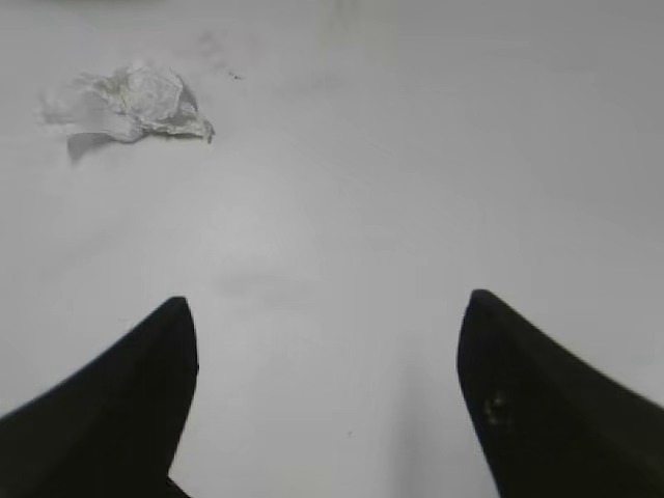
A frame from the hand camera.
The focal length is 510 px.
Q: In this picture, how far from the camera is the frayed wad at <135, 99>, in centimetres? Return JSON.
A: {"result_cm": 35.7}
Q: How far is the spot at pixel <6, 272> from where the picture was taken, in centimetres? Return JSON.
A: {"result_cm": 34.9}
Q: How far off is the spot at pixel <214, 453> from whoever took this picture, in centimetres? Return JSON.
A: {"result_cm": 30.6}
Q: How far would I have to move to get from the spot at pixel <189, 160> to the frayed wad at <135, 99> in a straight line, in centimetres? Return JSON.
A: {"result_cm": 5.5}
Q: Distance of the spot at pixel <573, 48> from camera < 80 cm? Return JSON.
A: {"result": true}
Q: How far back from the lens is the spot at pixel <372, 341>, in centimetres? Return JSON.
A: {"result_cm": 31.6}
